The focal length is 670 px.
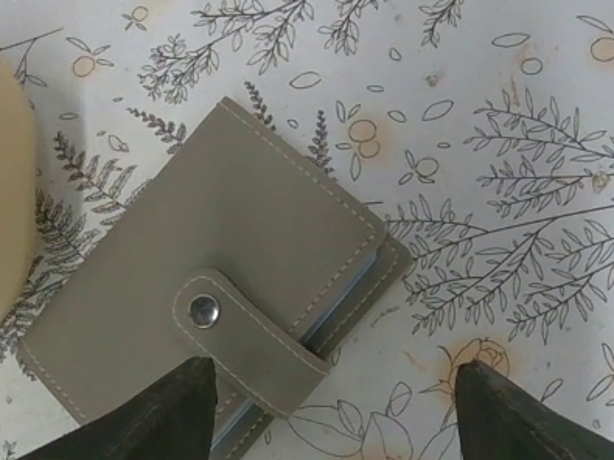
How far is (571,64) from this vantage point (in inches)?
8.23

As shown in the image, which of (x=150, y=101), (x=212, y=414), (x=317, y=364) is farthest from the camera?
(x=150, y=101)

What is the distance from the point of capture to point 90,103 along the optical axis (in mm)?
246

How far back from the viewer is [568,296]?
0.193m

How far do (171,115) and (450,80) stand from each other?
0.094 metres

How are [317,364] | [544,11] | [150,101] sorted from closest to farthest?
[317,364] → [544,11] → [150,101]

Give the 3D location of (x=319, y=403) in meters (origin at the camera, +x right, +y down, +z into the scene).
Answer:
(0.004, 0.053, 0.202)

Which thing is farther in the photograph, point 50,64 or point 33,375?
point 50,64

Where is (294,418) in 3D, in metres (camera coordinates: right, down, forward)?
(-0.004, 0.058, 0.203)

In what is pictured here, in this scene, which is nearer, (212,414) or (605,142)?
(212,414)

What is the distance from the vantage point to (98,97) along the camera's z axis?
0.807 feet

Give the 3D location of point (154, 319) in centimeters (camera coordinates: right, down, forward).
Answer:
(-4.5, 2.7, 19.9)

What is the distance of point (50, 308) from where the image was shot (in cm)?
21.2

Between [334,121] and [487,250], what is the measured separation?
2.55 inches

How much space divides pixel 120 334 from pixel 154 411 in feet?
0.322

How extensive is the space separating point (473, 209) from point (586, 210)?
0.033 meters

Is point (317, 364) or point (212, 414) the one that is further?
point (317, 364)

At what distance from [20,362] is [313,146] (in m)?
0.123

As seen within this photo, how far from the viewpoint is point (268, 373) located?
18.7 centimetres

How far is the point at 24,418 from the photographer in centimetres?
22.4

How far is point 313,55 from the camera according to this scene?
0.755 feet

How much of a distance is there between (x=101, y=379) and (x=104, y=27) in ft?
0.423

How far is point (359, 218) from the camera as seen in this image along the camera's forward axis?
0.194m
